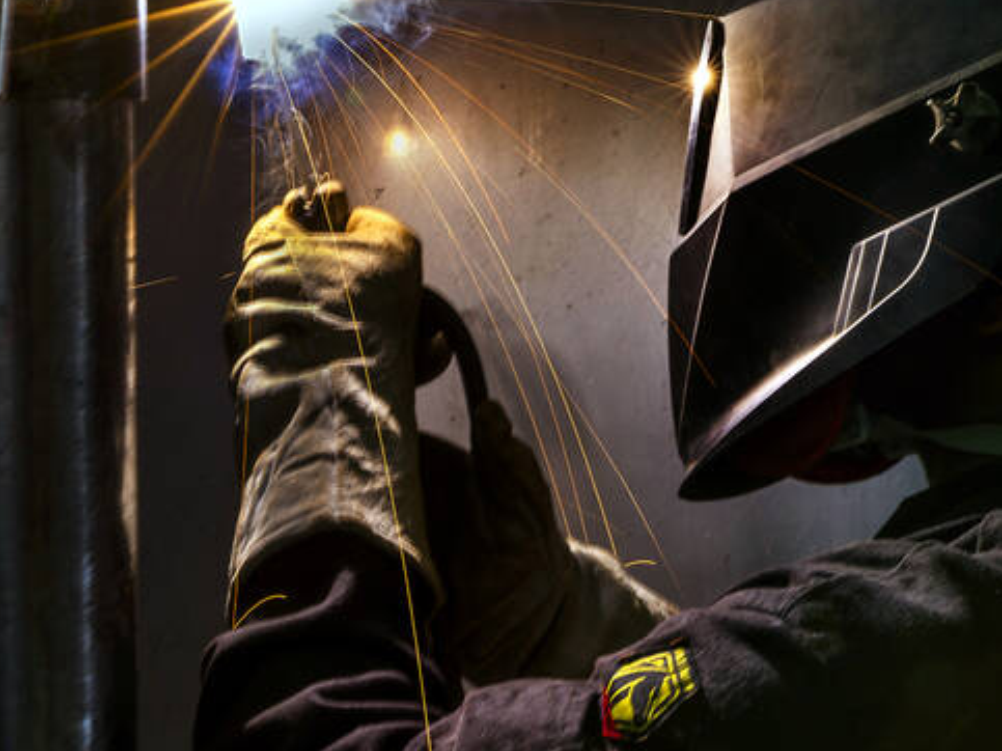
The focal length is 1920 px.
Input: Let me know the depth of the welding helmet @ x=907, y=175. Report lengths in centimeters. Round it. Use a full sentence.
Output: Looking through the camera, the welding helmet @ x=907, y=175 is about 95 centimeters away.
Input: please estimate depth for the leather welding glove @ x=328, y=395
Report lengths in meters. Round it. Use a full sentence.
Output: Looking through the camera, the leather welding glove @ x=328, y=395 is about 1.01 meters away.
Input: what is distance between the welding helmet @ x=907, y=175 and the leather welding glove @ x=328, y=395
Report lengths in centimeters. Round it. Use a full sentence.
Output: From the welding helmet @ x=907, y=175 to the leather welding glove @ x=328, y=395 it is 33 centimeters.
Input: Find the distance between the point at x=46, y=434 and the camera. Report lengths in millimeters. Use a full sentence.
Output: The camera is separated from the point at x=46, y=434 by 858 millimeters.
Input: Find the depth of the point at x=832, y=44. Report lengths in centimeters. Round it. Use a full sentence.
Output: Measured from the camera, the point at x=832, y=44 is 100 centimeters away.
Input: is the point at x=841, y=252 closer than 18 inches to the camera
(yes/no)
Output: no
